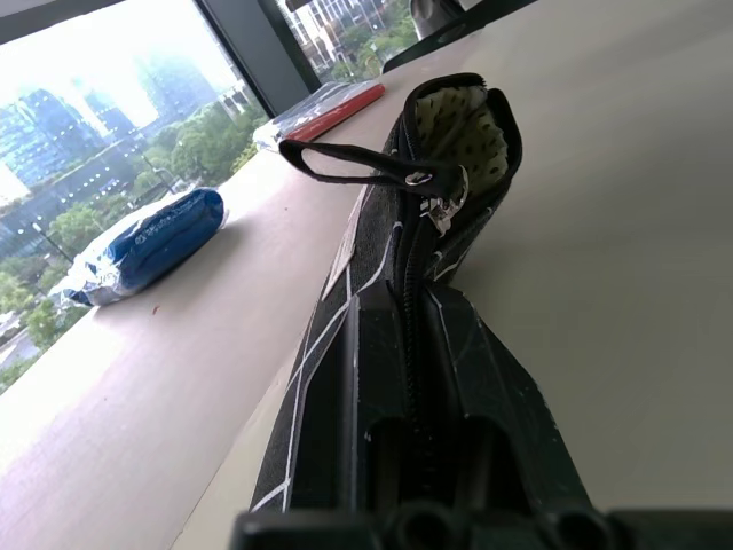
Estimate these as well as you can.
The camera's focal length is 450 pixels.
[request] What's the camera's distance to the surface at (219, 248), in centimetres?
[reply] Roughly 45.2 cm.
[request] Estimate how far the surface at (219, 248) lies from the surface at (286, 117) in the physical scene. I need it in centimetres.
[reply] Roughly 31.3 cm.
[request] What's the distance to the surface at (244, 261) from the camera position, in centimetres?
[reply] 38.4 cm or so.
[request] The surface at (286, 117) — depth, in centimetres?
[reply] Depth: 68.0 cm.
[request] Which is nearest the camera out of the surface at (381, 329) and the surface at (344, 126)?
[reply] The surface at (381, 329) is nearer the lens.
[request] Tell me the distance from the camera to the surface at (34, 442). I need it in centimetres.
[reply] 31.8 cm from the camera.
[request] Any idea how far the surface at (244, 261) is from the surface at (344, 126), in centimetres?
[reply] Estimated: 28.4 cm.
